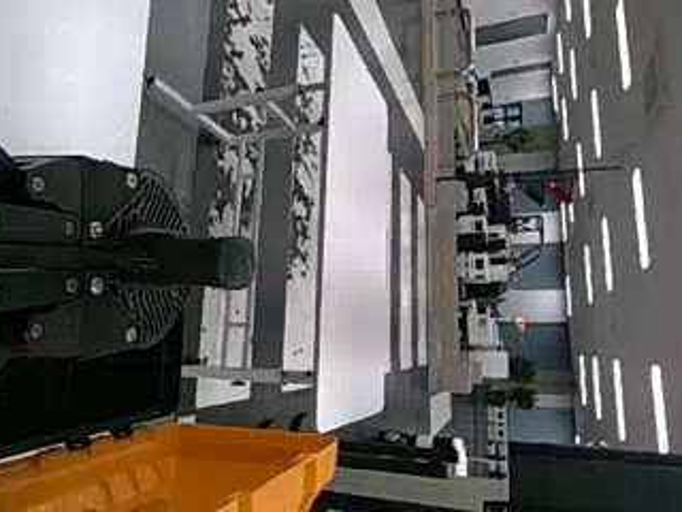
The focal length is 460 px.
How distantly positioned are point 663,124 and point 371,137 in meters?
4.588

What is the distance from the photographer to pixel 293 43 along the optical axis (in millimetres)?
2741

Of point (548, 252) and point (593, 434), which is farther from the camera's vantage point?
point (548, 252)

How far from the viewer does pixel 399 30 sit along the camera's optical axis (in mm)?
5395

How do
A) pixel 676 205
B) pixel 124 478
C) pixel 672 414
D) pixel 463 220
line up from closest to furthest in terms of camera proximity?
pixel 124 478, pixel 676 205, pixel 672 414, pixel 463 220

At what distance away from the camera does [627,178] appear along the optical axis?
243.38 inches

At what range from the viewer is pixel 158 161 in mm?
1690

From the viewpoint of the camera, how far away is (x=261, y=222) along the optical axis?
2.350m

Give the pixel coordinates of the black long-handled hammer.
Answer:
(231, 263)

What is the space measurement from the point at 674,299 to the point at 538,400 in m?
8.450

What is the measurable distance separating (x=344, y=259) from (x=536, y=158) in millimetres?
11994

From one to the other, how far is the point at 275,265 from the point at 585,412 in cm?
1039.9

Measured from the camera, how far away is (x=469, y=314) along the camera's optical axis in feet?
27.807

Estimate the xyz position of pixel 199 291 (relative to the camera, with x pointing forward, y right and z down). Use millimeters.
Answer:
(1880, -579, 143)

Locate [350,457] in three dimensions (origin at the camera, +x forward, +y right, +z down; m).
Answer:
(2.188, 0.044, 0.952)

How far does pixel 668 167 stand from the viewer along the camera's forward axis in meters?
4.712

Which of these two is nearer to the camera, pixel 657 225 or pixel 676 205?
pixel 676 205

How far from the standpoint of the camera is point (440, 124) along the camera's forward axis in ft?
24.189
